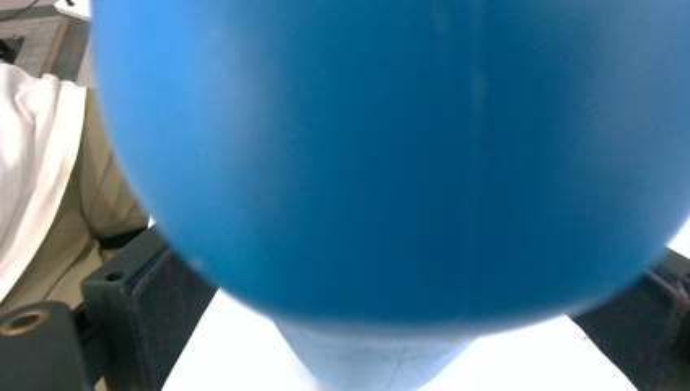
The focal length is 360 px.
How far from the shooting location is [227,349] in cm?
16.6

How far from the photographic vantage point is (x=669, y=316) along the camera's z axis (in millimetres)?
61

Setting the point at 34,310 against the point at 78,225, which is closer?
the point at 34,310

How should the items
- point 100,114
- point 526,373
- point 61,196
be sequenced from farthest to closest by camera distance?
point 100,114 → point 61,196 → point 526,373

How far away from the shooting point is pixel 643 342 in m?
0.066

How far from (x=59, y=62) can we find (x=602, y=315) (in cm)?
165.2

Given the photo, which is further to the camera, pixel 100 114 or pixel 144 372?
pixel 100 114

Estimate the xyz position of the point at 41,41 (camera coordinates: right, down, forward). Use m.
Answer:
(-1.100, -0.553, 1.276)

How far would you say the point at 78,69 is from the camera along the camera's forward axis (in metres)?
1.224

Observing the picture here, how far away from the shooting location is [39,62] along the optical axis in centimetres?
121.8

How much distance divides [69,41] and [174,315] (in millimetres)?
1679

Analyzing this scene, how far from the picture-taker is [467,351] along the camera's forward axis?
162 mm

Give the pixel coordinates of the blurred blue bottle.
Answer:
(391,153)

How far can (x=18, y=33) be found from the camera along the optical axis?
4.271 feet

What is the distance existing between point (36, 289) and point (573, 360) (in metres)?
0.369

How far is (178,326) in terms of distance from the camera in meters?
0.075

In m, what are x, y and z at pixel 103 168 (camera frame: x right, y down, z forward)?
(-0.247, -0.026, 0.359)

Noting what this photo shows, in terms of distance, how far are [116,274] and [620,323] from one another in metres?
0.098
